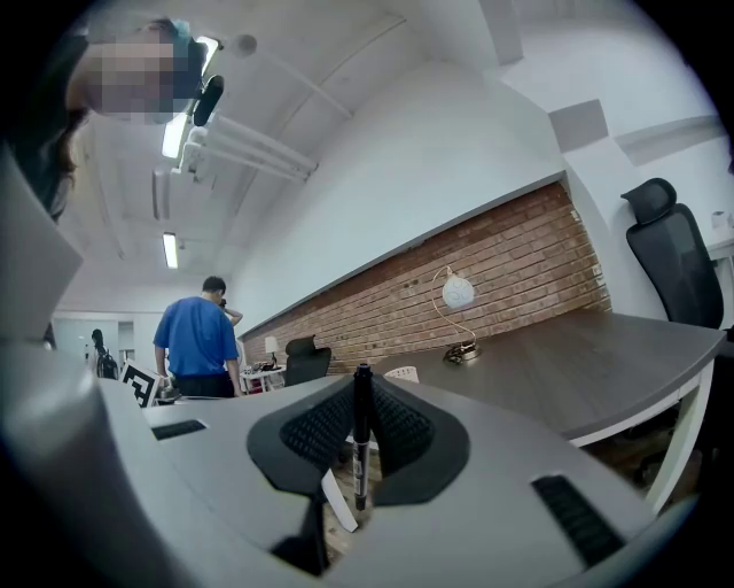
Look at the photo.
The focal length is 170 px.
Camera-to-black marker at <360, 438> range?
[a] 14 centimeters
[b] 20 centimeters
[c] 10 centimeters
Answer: c
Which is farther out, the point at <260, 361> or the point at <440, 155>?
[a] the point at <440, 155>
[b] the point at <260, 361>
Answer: b
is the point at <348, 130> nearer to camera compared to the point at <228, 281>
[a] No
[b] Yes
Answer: b
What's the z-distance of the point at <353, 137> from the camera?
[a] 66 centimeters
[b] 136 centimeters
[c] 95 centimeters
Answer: b
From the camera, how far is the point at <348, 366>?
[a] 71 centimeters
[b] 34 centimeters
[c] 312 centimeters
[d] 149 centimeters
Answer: d
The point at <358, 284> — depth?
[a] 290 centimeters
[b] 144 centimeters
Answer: b
